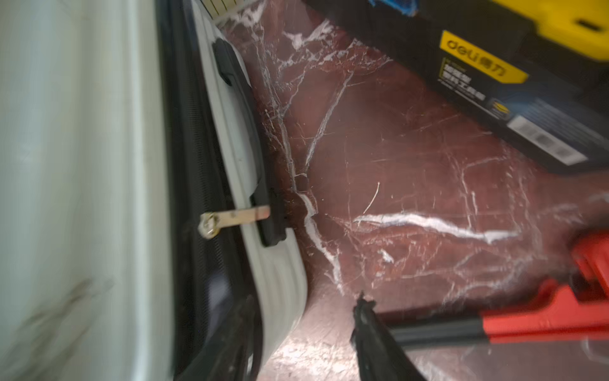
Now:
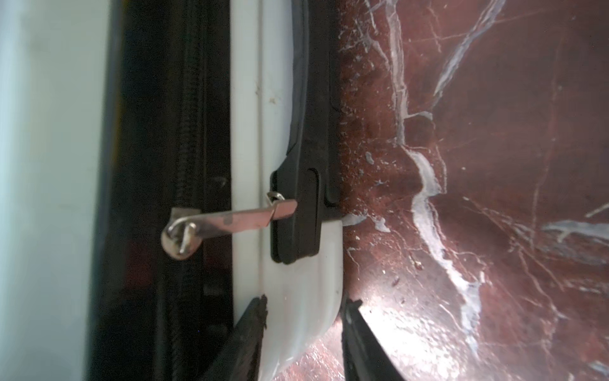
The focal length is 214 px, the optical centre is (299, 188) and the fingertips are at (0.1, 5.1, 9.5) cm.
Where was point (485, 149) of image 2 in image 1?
[329, 189]
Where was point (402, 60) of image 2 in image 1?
[289, 147]
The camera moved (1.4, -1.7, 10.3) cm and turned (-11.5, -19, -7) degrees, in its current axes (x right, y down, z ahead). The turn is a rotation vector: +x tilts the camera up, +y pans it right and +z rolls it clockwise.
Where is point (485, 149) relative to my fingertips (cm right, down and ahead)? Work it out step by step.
Same point in image 1: (329, 189)
Lens distortion: small
Without the rotation = (329, 189) rotated by (11.5, 19, 7) degrees = (412, 152)
Shift in x = 412 - 485 = -73 px
Pixels from centre = 412 - 299 = 113 px
Depth = (focal length * move right - pixels from centre * move ahead) / shift = (214 * 1.4 - 113 * 10.3) / (-73) = (299.6 - 1163.9) / (-73) = -864.3 / (-73) = 11.8 cm
Right of the camera: about 10.3 cm
Down from the camera: about -2.0 cm
Offset = (right, down, depth) - fingertips = (10.3, -2.0, 11.8) - (0.1, 5.1, 9.5) = (10.2, -7.1, 2.3) cm
Between the fingers? no
